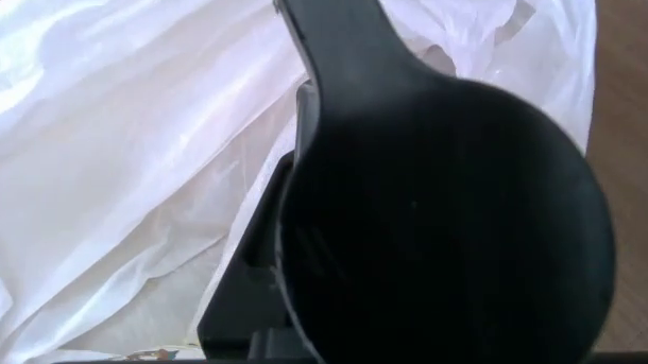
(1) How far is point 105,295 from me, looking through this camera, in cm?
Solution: 18.8 centimeters, roughly.
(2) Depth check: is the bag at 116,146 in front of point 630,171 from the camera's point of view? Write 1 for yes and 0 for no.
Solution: 1
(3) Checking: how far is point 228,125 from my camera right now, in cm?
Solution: I'd say 18.9 centimeters.
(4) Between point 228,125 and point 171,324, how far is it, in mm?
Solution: Straight line: 114 millimeters.
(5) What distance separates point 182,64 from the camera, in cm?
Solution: Close to 16.2 centimeters.
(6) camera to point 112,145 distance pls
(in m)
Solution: I'd estimate 0.166 meters.
